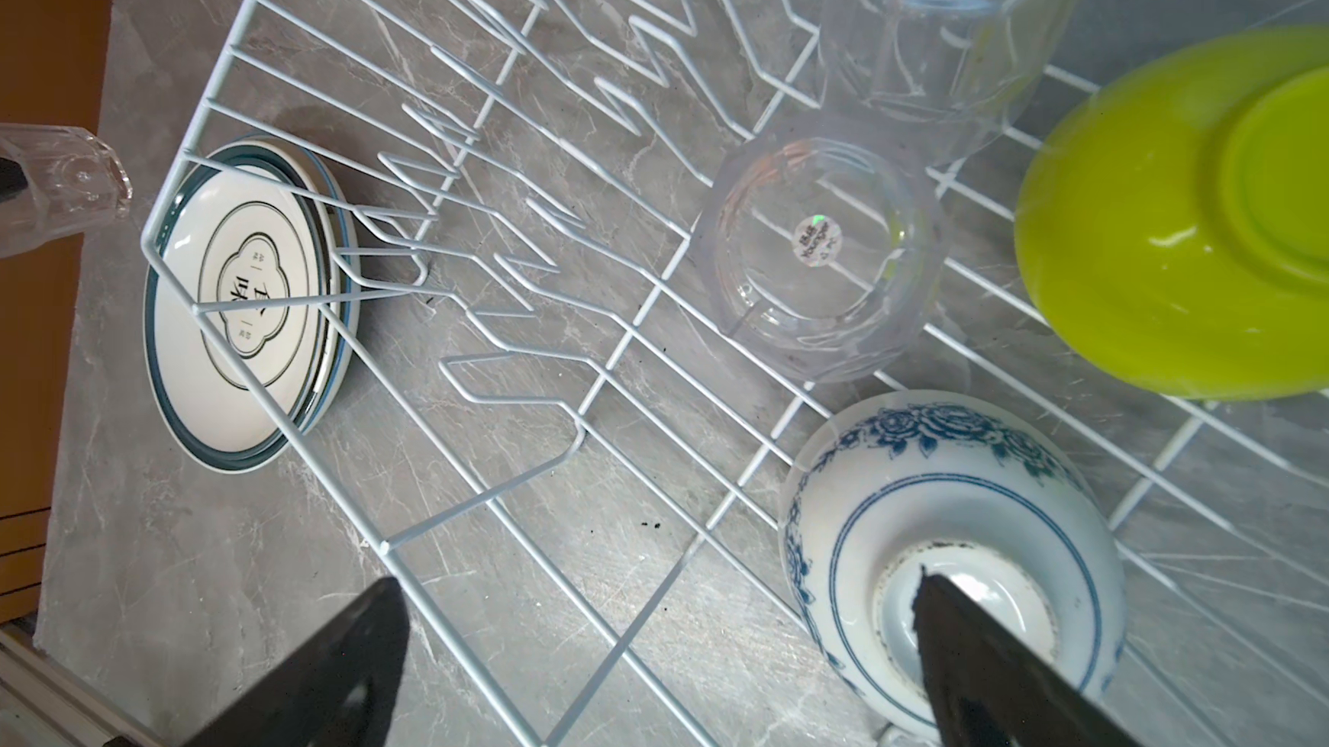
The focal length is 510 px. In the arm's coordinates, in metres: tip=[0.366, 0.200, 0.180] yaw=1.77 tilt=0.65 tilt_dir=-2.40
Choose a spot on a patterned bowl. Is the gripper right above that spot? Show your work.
Patterned bowl: at (953, 540)
Where the gripper would land: (775, 455)
Error right in the picture ≈ 0.060 m
Error up in the picture ≈ -0.009 m
Picture right, in the arm's axes = (cos(yaw), sin(yaw)) = (cos(1.77), sin(1.77)) = (-0.198, 0.980)
Picture up, in the arm's axes = (-sin(yaw), cos(yaw)) = (-0.980, -0.198)
Move = error right × picture right + error up × picture up = 0.060 × (-0.198, 0.980) + (-0.009) × (-0.980, -0.198) = (-0.003, 0.061) m
Goal = tip + move = (0.366, 0.200) + (-0.003, 0.061) = (0.363, 0.261) m
Distance to move = √((-0.003)² + 0.061²) = 0.061 m
Lined up (within 0.02 m)? 0.061 ≥ 0.02, so no
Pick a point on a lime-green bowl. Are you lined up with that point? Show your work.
Lime-green bowl: at (1214, 207)
Where the gripper would land: (775, 455)
Error right in the picture ≈ 0.125 m
Error up in the picture ≈ 0.078 m
Picture right, in the arm's axes = (cos(yaw), sin(yaw)) = (cos(1.77), sin(1.77)) = (-0.198, 0.980)
Picture up, in the arm's axes = (-sin(yaw), cos(yaw)) = (-0.980, -0.198)
Move = error right × picture right + error up × picture up = 0.125 × (-0.198, 0.980) + 0.078 × (-0.980, -0.198) = (-0.101, 0.107) m
Goal = tip + move = (0.366, 0.200) + (-0.101, 0.107) = (0.265, 0.307) m
Distance to move = √((-0.101)² + 0.107²) = 0.147 m
Lined up (within 0.02 m)? 0.147 ≥ 0.02, so no
